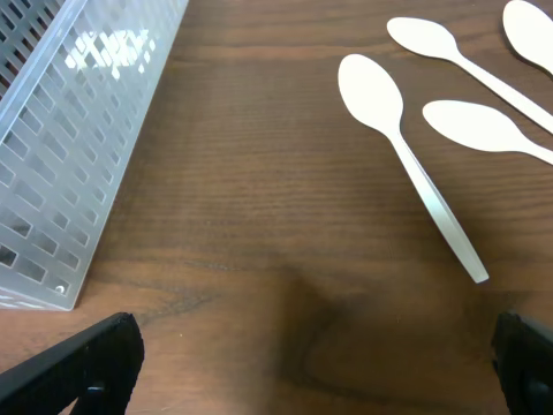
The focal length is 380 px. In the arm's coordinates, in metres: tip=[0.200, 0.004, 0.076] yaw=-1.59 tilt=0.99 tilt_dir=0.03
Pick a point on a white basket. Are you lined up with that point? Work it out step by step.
White basket: at (43, 125)
Going straight down, the gripper lands at: (323, 385)
Error right in the picture: about -0.126 m
Error up in the picture: about 0.100 m
Picture right, in the arm's axes = (cos(yaw), sin(yaw)) = (cos(-1.59), sin(-1.59)) = (-0.019, -1.000)
Picture up, in the arm's axes = (-sin(yaw), cos(yaw)) = (1.000, -0.019)
Move = error right * picture right + error up * picture up = -0.126 * (-0.019, -1.000) + 0.100 * (1.000, -0.019) = (0.102, 0.124) m
Goal = tip + move = (0.200, 0.004) + (0.102, 0.124) = (0.302, 0.128) m
Distance to move = sqrt(0.102^2 + 0.124^2) = 0.161 m
Lined up (within 0.02 m)? 0.161 >= 0.02, so no
